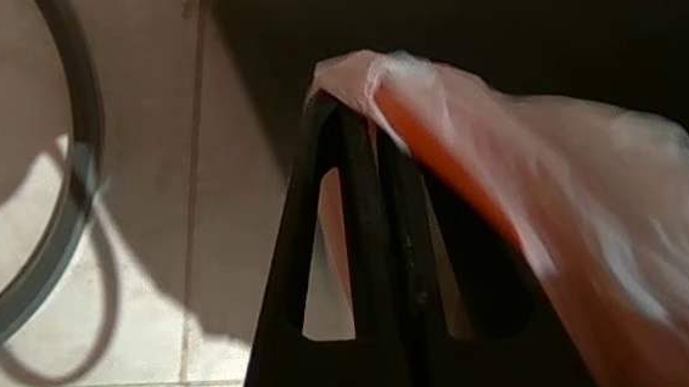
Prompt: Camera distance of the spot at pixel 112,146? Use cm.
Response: Approx. 37.0 cm

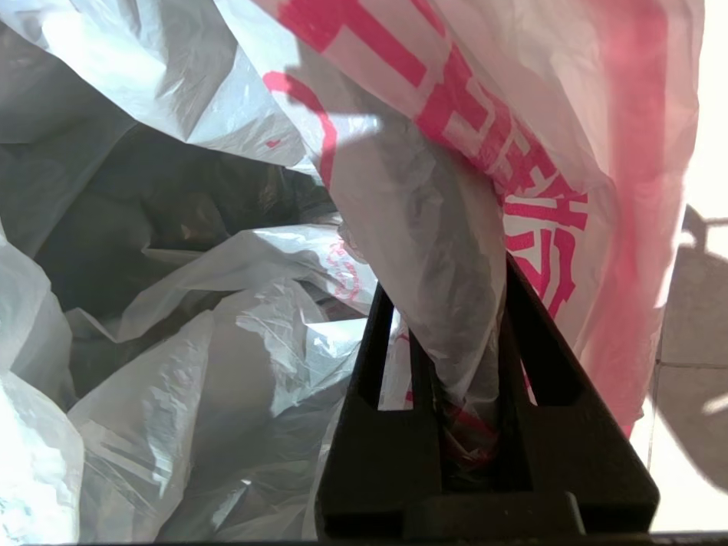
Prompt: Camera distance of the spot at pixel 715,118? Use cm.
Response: Approx. 24.7 cm

